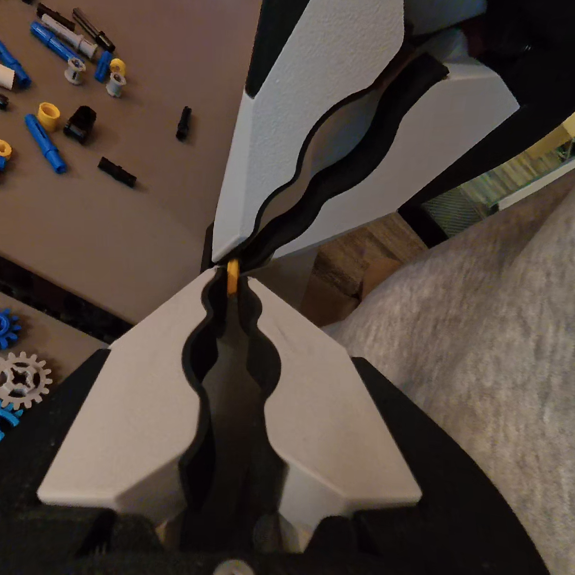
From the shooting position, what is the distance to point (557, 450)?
0.10 meters

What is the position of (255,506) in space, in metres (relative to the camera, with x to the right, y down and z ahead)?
(-0.013, 0.085, 0.144)

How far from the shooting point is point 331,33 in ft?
0.33

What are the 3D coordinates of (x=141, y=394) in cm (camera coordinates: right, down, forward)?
(-3.1, 2.3, 7.9)

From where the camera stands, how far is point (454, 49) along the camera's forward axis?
0.12 m

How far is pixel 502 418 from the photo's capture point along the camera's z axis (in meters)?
0.11

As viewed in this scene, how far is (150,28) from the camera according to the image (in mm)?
227

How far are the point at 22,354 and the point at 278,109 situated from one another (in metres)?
0.10

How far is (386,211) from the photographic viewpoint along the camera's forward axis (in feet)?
0.45

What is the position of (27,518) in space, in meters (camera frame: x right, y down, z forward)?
(-0.040, 0.036, 0.054)

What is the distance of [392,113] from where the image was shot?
0.393 feet

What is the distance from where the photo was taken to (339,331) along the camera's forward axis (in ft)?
0.57

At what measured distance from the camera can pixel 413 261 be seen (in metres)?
0.18
